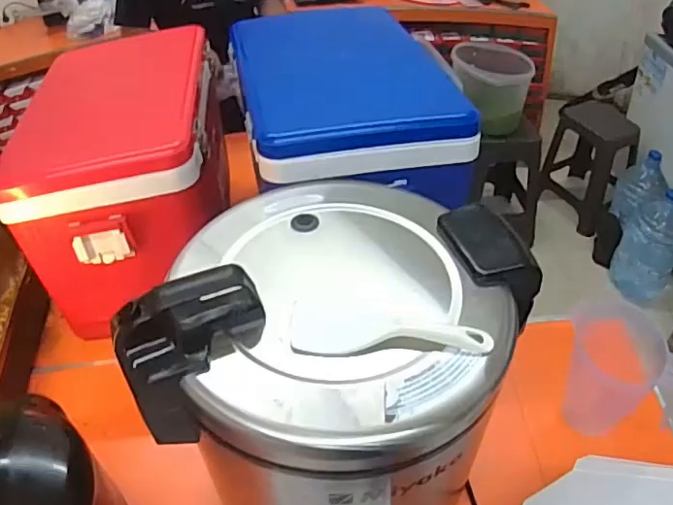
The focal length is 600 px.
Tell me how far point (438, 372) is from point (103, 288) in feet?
1.960

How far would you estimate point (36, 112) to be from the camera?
0.910 meters

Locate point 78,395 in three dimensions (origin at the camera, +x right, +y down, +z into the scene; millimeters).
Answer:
(-457, 242, 967)

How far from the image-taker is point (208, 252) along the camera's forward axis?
2.127 feet

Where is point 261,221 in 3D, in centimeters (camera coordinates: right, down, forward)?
(-8.4, -3.6, 67.6)

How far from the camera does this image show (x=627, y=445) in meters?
0.824

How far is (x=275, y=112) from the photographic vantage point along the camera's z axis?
0.819 m

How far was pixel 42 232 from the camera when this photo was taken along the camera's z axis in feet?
2.702

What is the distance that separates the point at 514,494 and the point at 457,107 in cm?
56.1

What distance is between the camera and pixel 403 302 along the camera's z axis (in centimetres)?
57.2

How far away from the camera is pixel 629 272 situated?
213.4 cm

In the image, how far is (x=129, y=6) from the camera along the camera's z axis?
1396 mm

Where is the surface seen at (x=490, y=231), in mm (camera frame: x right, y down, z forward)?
(169, -28, 647)

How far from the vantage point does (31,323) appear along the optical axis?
0.993 metres

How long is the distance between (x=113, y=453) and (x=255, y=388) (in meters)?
0.532
